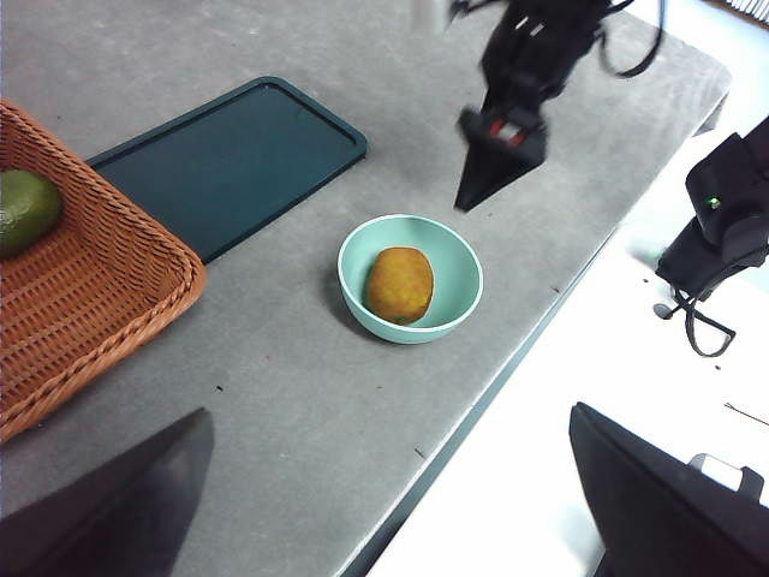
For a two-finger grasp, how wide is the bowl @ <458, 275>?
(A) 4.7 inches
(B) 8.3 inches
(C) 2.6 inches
A
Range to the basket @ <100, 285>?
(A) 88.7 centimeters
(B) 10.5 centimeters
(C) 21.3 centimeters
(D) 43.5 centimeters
D
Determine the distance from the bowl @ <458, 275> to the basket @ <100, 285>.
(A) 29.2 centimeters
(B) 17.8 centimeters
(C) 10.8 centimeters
A
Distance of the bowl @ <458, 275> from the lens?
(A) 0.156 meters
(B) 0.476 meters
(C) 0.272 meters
B
